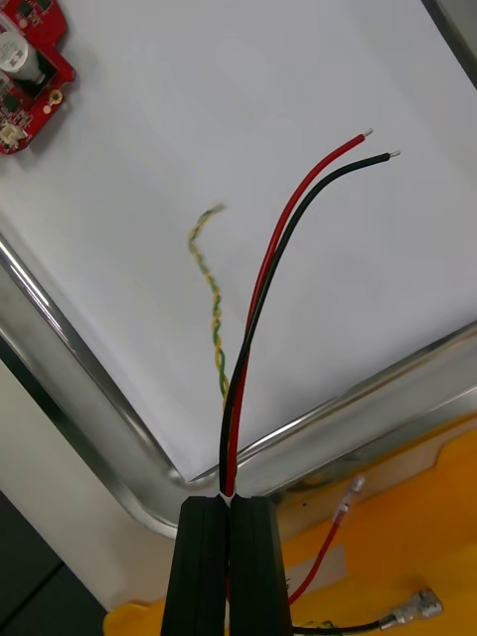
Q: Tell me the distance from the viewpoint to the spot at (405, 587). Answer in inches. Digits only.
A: 8.5
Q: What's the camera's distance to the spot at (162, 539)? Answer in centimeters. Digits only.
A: 24.4
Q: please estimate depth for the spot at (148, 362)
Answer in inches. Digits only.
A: 8.2
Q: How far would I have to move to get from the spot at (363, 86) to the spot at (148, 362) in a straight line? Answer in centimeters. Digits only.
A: 16.1
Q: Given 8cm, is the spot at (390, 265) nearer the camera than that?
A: nope
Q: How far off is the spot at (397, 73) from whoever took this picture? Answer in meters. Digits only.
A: 0.154
